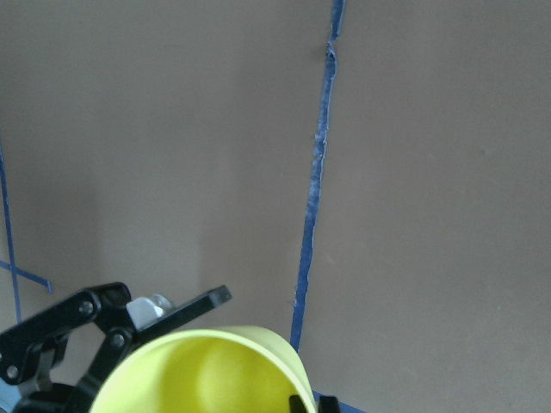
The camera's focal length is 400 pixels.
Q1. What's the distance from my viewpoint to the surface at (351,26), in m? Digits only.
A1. 0.270

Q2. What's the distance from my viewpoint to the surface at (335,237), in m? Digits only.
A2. 0.312

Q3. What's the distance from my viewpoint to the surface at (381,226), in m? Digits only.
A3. 0.293

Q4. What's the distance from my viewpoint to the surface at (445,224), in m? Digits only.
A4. 0.274

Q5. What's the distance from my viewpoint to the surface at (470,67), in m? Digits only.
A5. 0.245

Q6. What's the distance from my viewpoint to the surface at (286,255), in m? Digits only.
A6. 0.336

